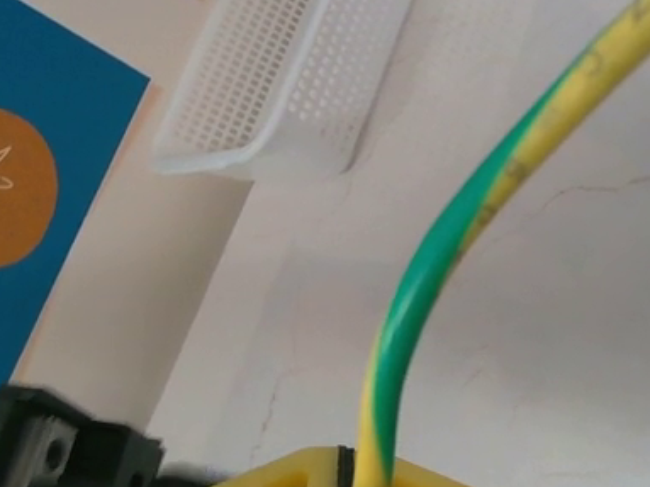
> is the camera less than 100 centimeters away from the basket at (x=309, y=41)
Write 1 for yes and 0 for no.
1
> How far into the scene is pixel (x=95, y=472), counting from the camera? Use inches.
Roughly 5.9 inches.
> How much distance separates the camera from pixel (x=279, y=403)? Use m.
Roughly 0.532 meters.
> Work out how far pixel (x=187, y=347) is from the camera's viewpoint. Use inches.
Roughly 27.3 inches.
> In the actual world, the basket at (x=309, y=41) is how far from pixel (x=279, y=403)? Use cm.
Roughly 28.5 centimeters.
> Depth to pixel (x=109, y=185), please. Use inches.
Roughly 28.6 inches.
